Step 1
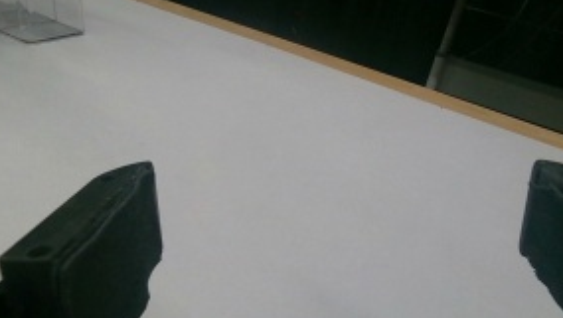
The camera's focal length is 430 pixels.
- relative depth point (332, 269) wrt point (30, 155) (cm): -4.2
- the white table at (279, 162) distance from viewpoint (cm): 27.9
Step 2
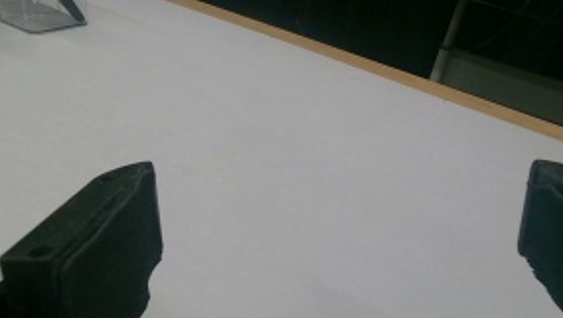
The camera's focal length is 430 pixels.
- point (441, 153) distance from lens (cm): 31.5
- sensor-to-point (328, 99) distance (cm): 36.3
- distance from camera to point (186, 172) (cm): 24.9
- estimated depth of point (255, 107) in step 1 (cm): 34.3
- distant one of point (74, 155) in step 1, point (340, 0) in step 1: point (340, 0) in step 1
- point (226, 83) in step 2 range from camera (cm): 35.8
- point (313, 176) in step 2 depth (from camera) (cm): 26.4
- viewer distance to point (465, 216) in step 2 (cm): 25.4
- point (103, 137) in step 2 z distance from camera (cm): 26.6
